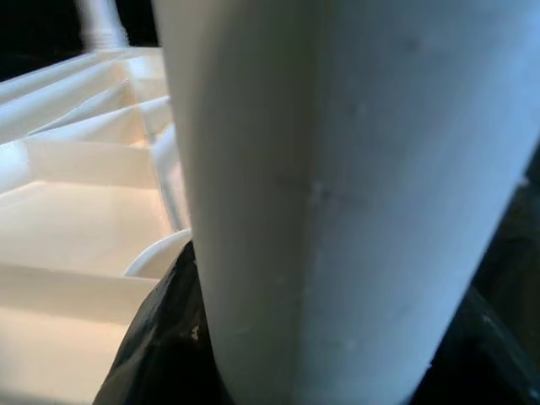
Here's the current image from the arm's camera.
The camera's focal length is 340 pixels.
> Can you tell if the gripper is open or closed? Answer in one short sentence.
No, the gripper's jaws can't be made out clearly enough to tell.
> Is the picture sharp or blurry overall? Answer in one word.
Blurry
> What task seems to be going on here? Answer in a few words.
Unclear, maybe handling a pale object
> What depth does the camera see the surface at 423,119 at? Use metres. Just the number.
0.042
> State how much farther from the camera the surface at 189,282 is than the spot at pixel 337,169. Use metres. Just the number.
0.020
